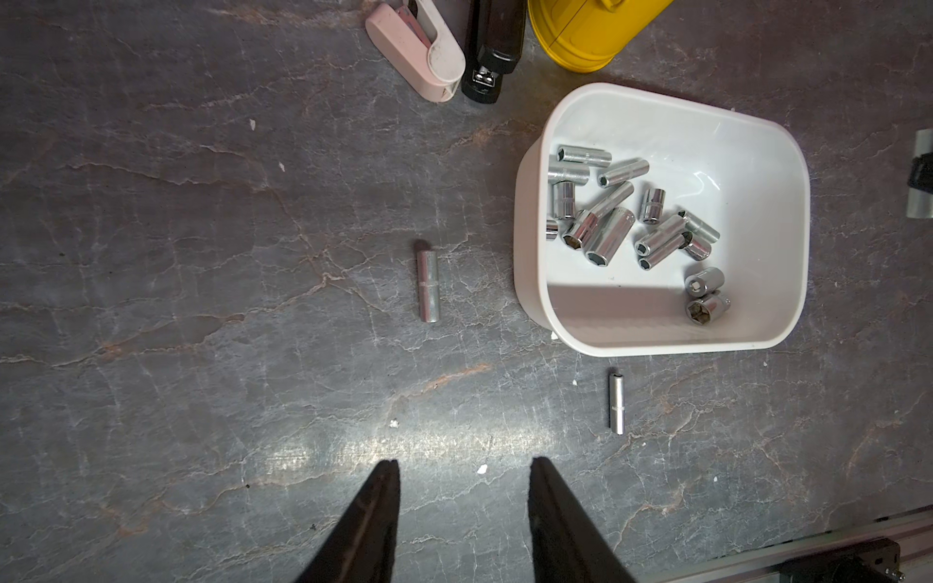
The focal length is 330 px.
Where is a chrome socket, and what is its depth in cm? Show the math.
Location: (704, 282)
Endpoints: (686, 290), (723, 273)
Size in the image = √((723 − 686)² + (290 − 273)²) = 41 px
Actual size ≈ 3.6 cm
Distance from the camera = focal length × actual size / size in the image = 330 × 3.6 / 41 = 29.0 cm
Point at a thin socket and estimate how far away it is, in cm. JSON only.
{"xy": [630, 168], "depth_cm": 28.4}
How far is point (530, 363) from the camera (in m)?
0.269
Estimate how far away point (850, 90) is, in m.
0.378
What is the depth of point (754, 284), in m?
0.296
